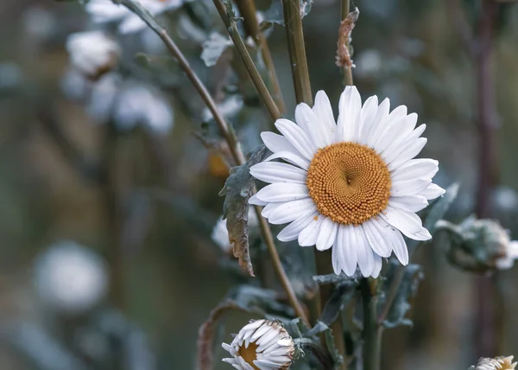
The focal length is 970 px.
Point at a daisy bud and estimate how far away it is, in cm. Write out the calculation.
Location: (92, 53)
Edge pixels: (66, 42), (116, 61)
Size in pixels = sqrt((116 - 66)^2 + (61 - 42)^2) = 53 px
True size: about 2.0 cm
Distance = focal length * true size / size in pixels = 970 * 2.0 / 53 = 36.6 cm
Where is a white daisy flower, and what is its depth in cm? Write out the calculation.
Location: (348, 180)
Edge pixels: (262, 133), (429, 237)
Size in pixels = sqrt((429 - 262)^2 + (237 - 133)^2) = 197 px
True size: about 4.5 cm
Distance = focal length * true size / size in pixels = 970 * 4.5 / 197 = 22.2 cm
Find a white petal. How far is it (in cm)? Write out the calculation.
Location: (348, 115)
Edge pixels: (344, 141), (352, 86)
Size in pixels = sqrt((352 - 344)^2 + (141 - 86)^2) = 56 px
True size: about 1.3 cm
Distance = focal length * true size / size in pixels = 970 * 1.3 / 56 = 22.5 cm
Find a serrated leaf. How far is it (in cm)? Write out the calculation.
Location: (240, 206)
Edge pixels: (240, 264), (257, 147)
Size in pixels = sqrt((257 - 240)^2 + (264 - 147)^2) = 118 px
True size: about 2.7 cm
Distance = focal length * true size / size in pixels = 970 * 2.7 / 118 = 22.2 cm
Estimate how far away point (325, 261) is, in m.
0.236
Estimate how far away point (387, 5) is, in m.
0.442
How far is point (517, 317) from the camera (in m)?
0.462
